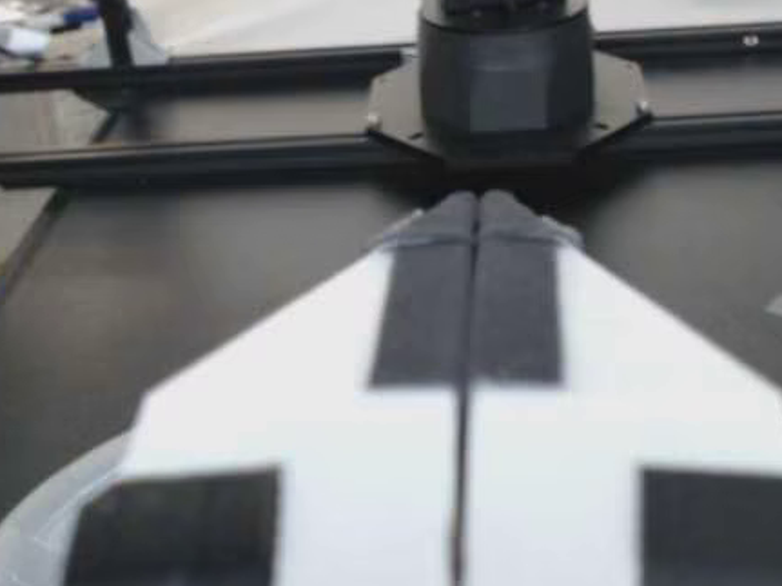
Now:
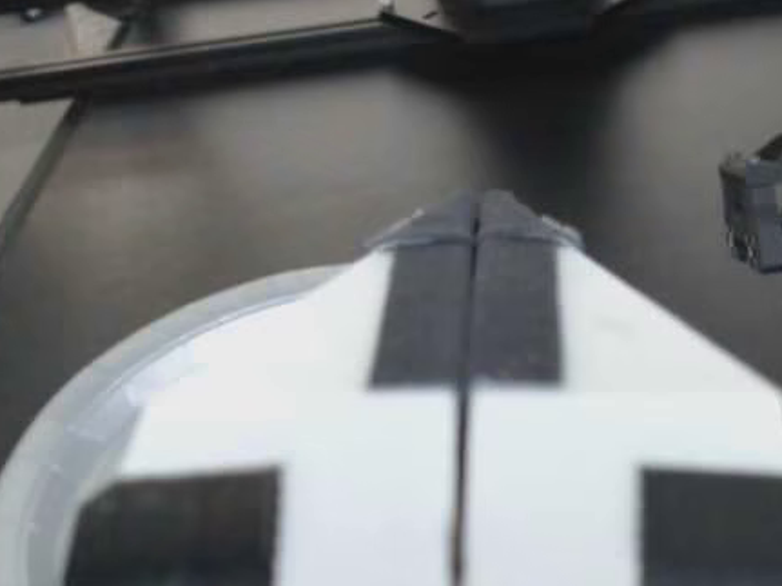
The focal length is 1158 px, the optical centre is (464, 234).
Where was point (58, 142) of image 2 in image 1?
[38, 233]
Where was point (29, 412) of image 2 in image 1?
out of view
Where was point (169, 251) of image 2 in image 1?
[143, 357]
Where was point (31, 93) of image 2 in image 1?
[15, 179]
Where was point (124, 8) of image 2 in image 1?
[112, 99]
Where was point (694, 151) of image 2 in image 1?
[664, 296]
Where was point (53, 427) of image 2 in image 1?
[17, 536]
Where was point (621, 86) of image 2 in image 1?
[597, 223]
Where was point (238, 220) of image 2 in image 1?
[214, 330]
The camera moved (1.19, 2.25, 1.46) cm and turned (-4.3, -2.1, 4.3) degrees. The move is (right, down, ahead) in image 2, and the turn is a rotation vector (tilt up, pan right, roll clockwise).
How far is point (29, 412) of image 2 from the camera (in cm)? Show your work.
Same point in image 1: out of view, so can't triangulate
Depth ≈ 51.9 cm
